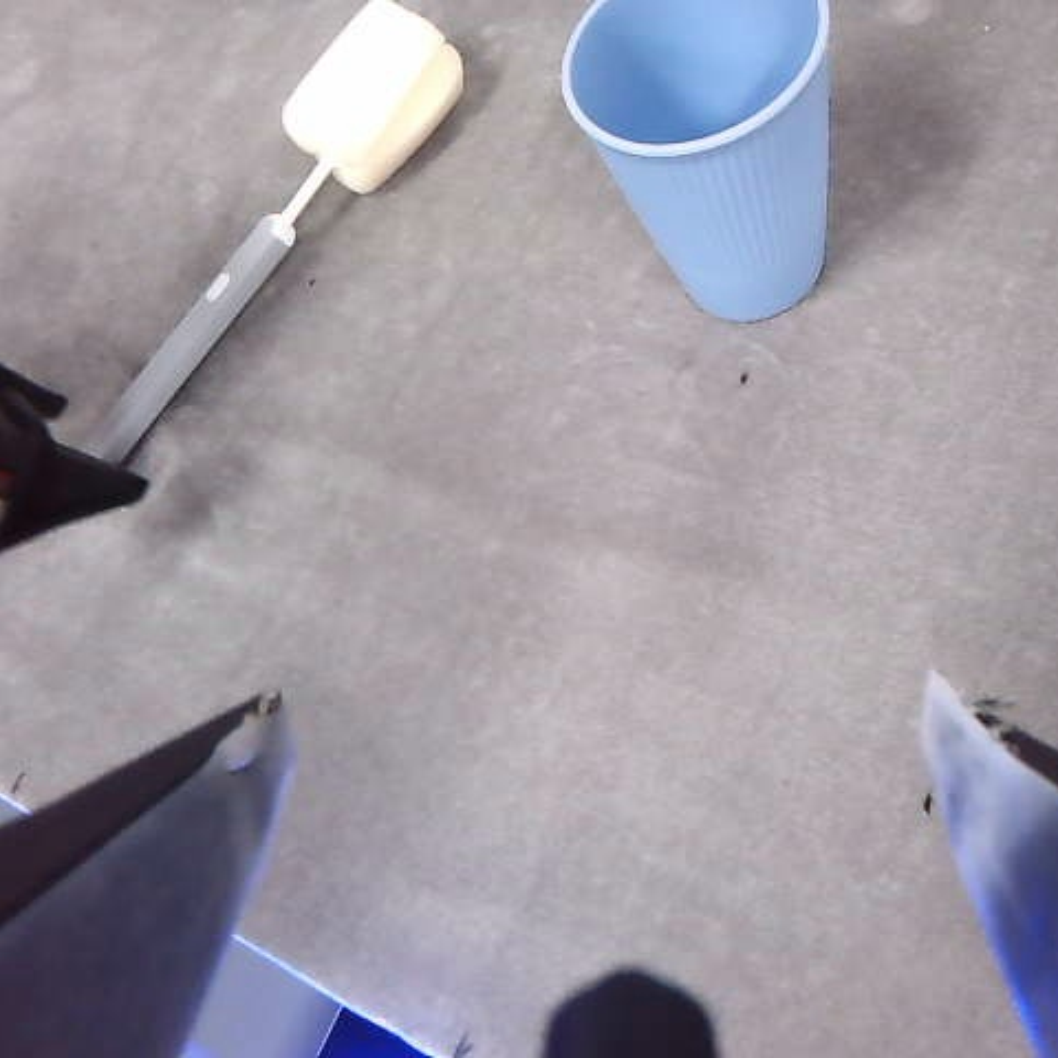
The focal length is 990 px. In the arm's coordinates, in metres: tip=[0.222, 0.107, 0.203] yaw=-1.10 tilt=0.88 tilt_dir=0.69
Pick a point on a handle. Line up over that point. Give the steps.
Handle: at (267, 243)
Where the gripper would land: (775, 902)
Error right in the picture: about -0.210 m
Error up in the picture: about 0.289 m
Picture right, in the arm's axes = (cos(yaw), sin(yaw)) = (cos(-1.10), sin(-1.10)) = (0.454, -0.891)
Picture up, in the arm's axes = (-sin(yaw), cos(yaw)) = (0.891, 0.454)
Move = error right * picture right + error up * picture up = -0.210 * (0.454, -0.891) + 0.289 * (0.891, 0.454) = (0.162, 0.318) m
New position = tip + move = (0.222, 0.107) + (0.162, 0.318) = (0.384, 0.425) m
Distance to move = sqrt(0.162^2 + 0.318^2) = 0.357 m
Lined up already (within 0.02 m)? 0.357 >= 0.02, so no
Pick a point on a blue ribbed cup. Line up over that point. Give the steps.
Blue ribbed cup: at (702, 98)
Where the gripper would land: (775, 902)
Error right in the picture: about 0.000 m
Error up in the picture: about 0.260 m
Picture right, in the arm's axes = (cos(yaw), sin(yaw)) = (cos(-1.10), sin(-1.10)) = (0.454, -0.891)
Picture up, in the arm's axes = (-sin(yaw), cos(yaw)) = (0.891, 0.454)
Move = error right * picture right + error up * picture up = 0.000 * (0.454, -0.891) + 0.260 * (0.891, 0.454) = (0.232, 0.118) m
New position = tip + move = (0.222, 0.107) + (0.232, 0.118) = (0.454, 0.225) m
Distance to move = sqrt(0.232^2 + 0.118^2) = 0.260 m
Lined up already (within 0.02 m)? 0.260 >= 0.02, so no
